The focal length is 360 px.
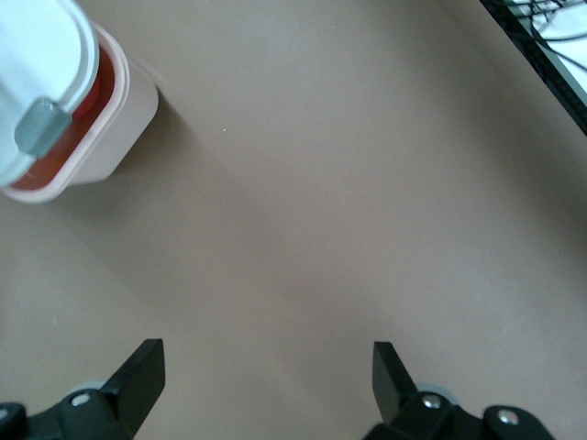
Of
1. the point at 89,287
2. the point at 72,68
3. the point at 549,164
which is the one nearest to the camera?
the point at 72,68

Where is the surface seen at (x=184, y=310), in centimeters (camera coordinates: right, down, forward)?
(-18.5, 14.8, 59.1)

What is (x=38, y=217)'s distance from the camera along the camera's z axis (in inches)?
23.46

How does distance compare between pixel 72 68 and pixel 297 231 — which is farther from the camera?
pixel 297 231

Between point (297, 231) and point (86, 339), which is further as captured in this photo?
point (86, 339)

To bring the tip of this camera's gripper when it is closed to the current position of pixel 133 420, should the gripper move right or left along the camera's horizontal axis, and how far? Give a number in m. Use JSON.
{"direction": "left", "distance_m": 0.045}

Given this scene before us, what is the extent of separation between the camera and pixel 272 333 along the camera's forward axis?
0.58 m

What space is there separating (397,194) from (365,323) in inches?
8.18

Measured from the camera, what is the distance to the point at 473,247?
0.53 metres

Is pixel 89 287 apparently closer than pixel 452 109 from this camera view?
No

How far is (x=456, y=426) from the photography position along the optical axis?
98 millimetres

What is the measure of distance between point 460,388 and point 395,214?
0.985ft

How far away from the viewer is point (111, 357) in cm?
61.8

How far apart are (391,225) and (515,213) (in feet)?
0.59

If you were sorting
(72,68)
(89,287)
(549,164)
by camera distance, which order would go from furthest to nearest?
(89,287)
(549,164)
(72,68)

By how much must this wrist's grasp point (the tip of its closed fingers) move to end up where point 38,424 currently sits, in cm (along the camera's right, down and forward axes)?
(-6.3, -0.1, -6.2)

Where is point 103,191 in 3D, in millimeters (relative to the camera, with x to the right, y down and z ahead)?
(-315, -50, 578)

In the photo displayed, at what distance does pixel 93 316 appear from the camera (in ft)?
2.00

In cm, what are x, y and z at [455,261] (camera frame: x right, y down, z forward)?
(24.2, 6.1, 53.5)

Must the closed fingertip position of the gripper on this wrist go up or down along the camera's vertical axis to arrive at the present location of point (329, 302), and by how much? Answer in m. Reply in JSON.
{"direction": "down", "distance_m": 0.068}

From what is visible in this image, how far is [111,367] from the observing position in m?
0.62

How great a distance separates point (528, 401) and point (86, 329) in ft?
2.43

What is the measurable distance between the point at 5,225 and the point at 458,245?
0.75 meters

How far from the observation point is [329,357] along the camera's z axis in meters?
0.57

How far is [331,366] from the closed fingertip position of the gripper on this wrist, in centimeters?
45.5

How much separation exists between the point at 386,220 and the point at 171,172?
343 millimetres

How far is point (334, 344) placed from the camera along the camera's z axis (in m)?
0.57
